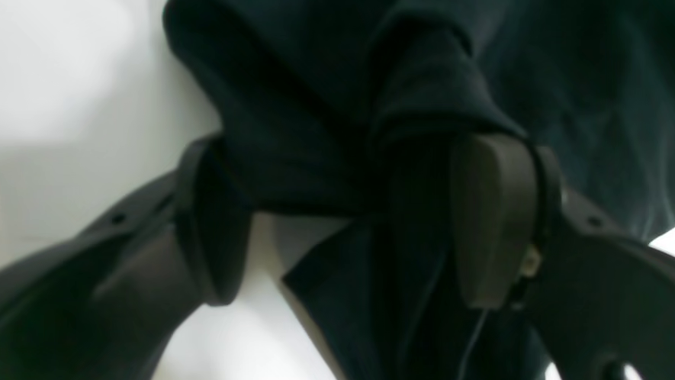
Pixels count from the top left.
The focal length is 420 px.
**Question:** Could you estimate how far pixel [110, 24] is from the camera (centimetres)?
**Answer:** approximately 10.2 cm

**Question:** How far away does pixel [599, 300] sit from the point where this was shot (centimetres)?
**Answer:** approximately 7.0 cm

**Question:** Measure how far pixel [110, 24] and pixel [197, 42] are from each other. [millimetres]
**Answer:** approximately 21 mm

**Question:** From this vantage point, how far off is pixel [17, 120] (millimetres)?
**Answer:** approximately 93 mm

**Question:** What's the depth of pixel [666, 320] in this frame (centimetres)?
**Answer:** approximately 5.9 cm

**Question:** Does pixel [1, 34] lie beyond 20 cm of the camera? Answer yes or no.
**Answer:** no

